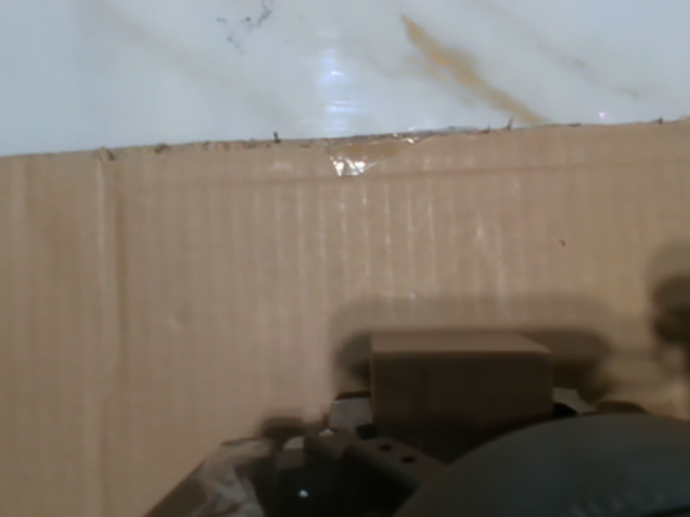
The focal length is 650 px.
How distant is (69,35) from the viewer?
0.789 ft

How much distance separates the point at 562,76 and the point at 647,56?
1.25 inches

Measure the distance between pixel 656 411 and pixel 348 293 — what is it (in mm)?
117

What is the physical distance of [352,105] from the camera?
0.790 ft

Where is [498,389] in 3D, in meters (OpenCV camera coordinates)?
(0.039, 0.033, 0.164)

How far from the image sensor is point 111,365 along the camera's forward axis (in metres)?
0.233

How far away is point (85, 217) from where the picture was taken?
0.235 metres

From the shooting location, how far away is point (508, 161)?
0.237 m

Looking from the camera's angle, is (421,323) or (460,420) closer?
(460,420)

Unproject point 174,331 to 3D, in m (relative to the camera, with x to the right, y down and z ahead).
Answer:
(-0.061, 0.026, 0.234)

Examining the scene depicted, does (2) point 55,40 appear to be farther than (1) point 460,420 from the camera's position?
Yes

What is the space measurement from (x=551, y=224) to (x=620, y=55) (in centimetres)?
6.8

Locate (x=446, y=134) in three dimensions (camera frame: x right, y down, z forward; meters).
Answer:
(0.037, -0.045, 0.239)

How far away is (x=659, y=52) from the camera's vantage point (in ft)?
0.791

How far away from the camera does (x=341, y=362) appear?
234 mm

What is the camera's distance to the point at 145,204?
0.772 feet

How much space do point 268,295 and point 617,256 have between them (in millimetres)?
126

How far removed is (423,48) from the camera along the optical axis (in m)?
0.242

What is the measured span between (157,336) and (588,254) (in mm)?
158

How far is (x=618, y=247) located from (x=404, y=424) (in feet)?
0.389

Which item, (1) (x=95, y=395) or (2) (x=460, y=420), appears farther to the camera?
(1) (x=95, y=395)
